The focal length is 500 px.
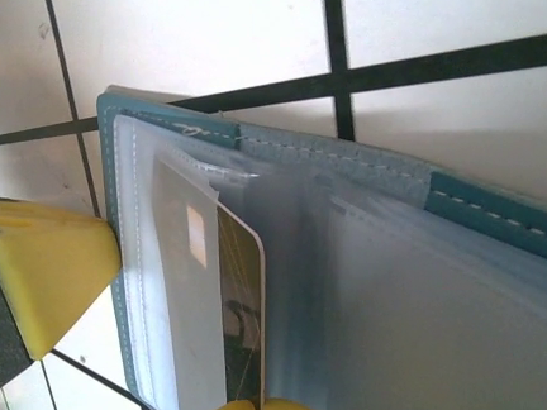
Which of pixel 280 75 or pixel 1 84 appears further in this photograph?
pixel 1 84

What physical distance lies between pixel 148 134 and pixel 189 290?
0.130ft

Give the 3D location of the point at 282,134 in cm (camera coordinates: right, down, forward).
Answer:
(0.2, -1.3, 9.5)

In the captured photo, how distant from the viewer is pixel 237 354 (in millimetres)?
94

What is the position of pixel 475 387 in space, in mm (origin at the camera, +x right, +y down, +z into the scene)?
(28, 25, 69)

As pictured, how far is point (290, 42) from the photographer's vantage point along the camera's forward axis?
93 mm

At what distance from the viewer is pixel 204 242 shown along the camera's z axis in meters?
0.101

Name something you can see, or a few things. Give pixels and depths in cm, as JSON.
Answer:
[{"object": "credit card", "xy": [239, 303], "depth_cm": 9.0}]

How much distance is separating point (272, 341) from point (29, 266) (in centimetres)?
6.8

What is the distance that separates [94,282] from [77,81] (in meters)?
0.060

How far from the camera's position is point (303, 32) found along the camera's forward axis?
0.299 ft

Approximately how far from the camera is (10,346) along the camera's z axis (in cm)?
12.1

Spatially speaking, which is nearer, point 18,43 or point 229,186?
point 229,186

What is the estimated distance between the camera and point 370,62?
84 millimetres

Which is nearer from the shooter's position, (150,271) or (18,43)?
(150,271)

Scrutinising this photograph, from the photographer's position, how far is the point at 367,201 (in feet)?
0.250

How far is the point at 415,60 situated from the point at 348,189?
0.072 ft

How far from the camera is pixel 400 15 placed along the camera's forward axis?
79 mm
